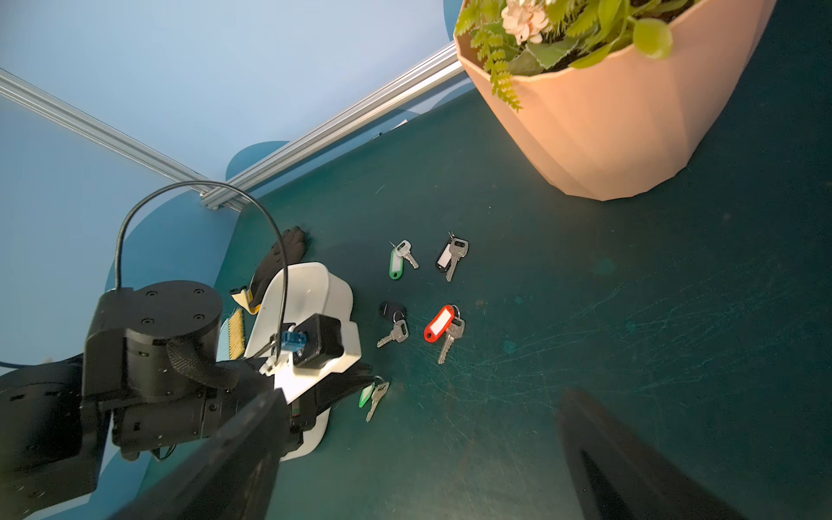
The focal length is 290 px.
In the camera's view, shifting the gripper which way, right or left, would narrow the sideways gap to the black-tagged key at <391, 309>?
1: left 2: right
1
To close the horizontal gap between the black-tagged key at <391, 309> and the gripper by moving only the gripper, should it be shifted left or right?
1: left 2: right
1
